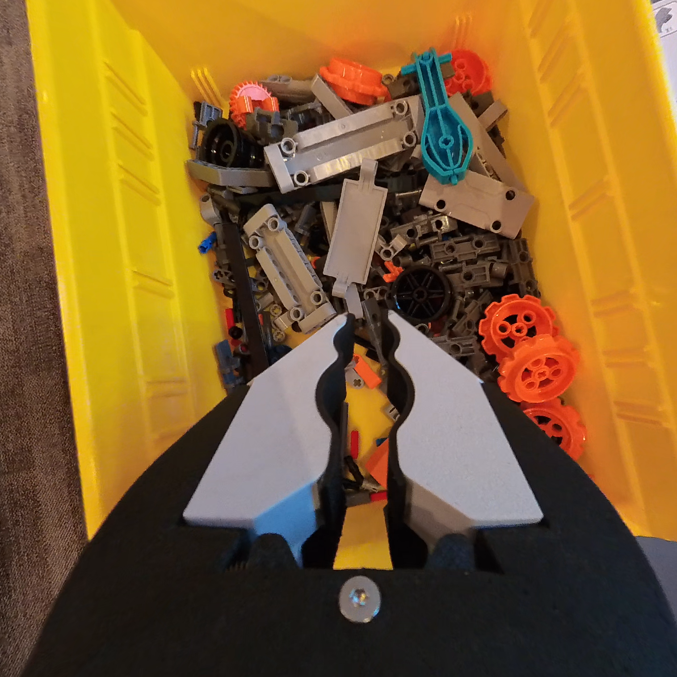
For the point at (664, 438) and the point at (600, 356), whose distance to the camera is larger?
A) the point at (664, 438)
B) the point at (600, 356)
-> B
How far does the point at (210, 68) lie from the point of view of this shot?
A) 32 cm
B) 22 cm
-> B
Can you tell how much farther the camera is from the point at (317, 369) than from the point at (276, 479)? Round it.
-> 3 cm
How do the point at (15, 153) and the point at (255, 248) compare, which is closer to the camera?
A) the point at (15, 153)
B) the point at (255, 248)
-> B
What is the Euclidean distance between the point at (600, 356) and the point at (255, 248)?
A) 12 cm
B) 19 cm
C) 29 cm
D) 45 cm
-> B
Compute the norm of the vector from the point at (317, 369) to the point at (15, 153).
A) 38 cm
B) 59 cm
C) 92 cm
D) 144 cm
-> D
